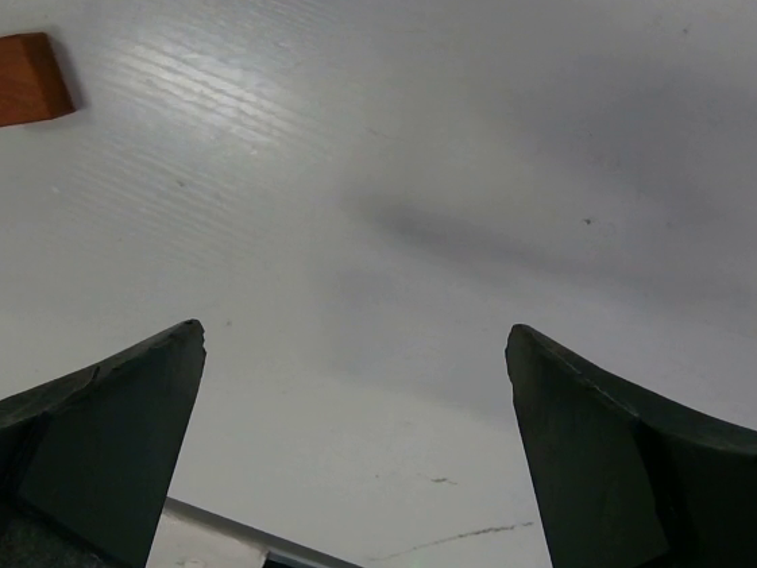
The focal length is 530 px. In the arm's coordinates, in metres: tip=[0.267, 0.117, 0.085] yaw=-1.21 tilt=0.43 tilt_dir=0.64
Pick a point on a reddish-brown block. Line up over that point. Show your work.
Reddish-brown block: at (12, 72)
Spot straight below the gripper: (384, 230)
Gap right in the picture ≈ -0.134 m
Gap up in the picture ≈ 0.062 m
Picture right, in the arm's axes = (cos(yaw), sin(yaw)) = (cos(-1.21), sin(-1.21)) = (0.353, -0.936)
Picture up, in the arm's axes = (-sin(yaw), cos(yaw)) = (0.936, 0.353)
Move = gap right × picture right + gap up × picture up = -0.134 × (0.353, -0.936) + 0.062 × (0.936, 0.353) = (0.011, 0.147) m
Target = tip + move = (0.267, 0.117) + (0.011, 0.147) = (0.278, 0.264) m
Length of the move = √(0.011² + 0.147²) = 0.147 m
Already lined up (within 0.02 m)? 0.147 ≥ 0.02, so no
